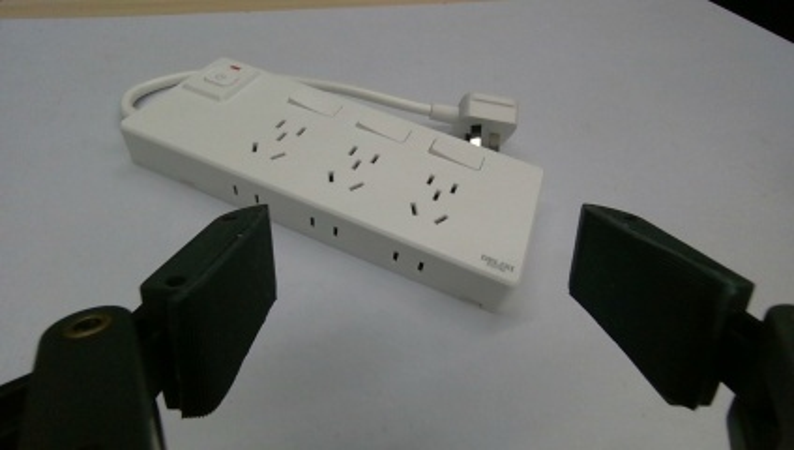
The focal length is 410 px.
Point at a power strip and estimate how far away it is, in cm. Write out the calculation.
Pixel: (409, 197)
Edges: (150, 101), (527, 243)
Size in the image = √((527 - 150)² + (243 - 101)²) = 403 px
Actual size ≈ 21.1 cm
Distance from the camera = focal length × actual size / size in the image = 410 × 21.1 / 403 = 21.5 cm
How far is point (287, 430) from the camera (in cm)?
14.7
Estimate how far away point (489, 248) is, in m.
0.181
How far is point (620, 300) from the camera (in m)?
0.090
